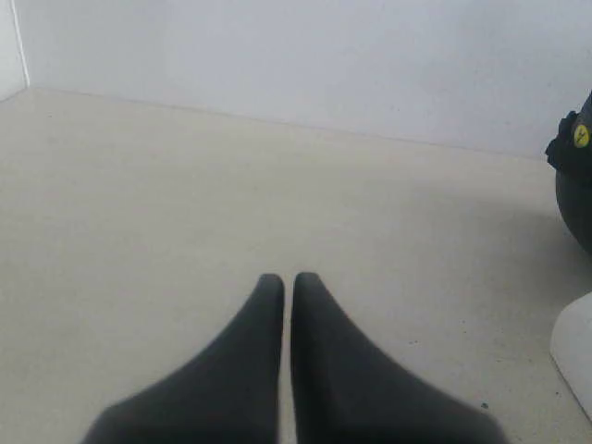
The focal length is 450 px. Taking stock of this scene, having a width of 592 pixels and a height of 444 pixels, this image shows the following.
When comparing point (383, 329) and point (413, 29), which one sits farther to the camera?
point (413, 29)

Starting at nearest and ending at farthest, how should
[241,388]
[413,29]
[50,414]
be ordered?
[241,388], [50,414], [413,29]

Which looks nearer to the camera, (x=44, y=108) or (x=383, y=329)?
(x=383, y=329)

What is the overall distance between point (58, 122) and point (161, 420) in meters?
0.663

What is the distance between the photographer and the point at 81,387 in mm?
296

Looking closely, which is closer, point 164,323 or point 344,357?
point 344,357

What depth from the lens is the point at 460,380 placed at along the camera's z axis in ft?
1.084

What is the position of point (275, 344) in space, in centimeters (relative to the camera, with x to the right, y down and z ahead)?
(-0.3, 2.5, 8.1)

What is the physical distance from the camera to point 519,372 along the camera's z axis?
34.2 cm

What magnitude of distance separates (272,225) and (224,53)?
0.314 meters

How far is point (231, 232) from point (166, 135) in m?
0.240

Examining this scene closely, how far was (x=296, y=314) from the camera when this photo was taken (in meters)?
0.099

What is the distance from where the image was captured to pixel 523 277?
440 mm

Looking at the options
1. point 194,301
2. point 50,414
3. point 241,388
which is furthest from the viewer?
point 194,301

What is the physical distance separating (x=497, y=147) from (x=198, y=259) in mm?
497

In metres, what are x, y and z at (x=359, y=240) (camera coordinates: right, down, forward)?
(0.067, 0.040, 0.465)

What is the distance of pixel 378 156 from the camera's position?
0.640 m

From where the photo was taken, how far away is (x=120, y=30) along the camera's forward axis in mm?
662

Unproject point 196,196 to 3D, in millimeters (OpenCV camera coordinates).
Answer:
(-107, -5, 503)

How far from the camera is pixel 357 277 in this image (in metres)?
0.415

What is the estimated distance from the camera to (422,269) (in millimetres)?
435

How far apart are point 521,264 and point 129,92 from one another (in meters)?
0.589
